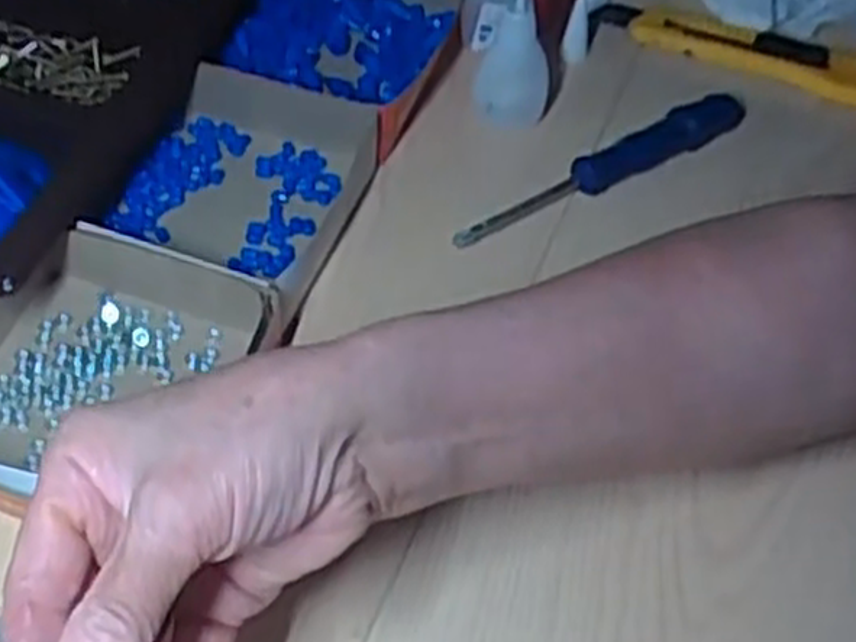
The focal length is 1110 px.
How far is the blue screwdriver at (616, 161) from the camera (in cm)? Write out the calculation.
Opposite edges: (454, 237), (744, 106)
Actual span parallel to the image plane: about 15.1 cm
Span in the image = sqrt((744 - 454)^2 + (237 - 106)^2) = 318 px
Distance = focal length * actual span / span in the image = 1110 * 15.1 / 318 = 52.7 cm
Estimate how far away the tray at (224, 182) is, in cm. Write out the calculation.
Opposite edges: (104, 223), (376, 112)
Actual span parallel to the image plane: about 13.7 cm
Span in the image = sqrt((376 - 104)^2 + (223 - 112)^2) = 294 px
Distance = focal length * actual span / span in the image = 1110 * 13.7 / 294 = 51.7 cm
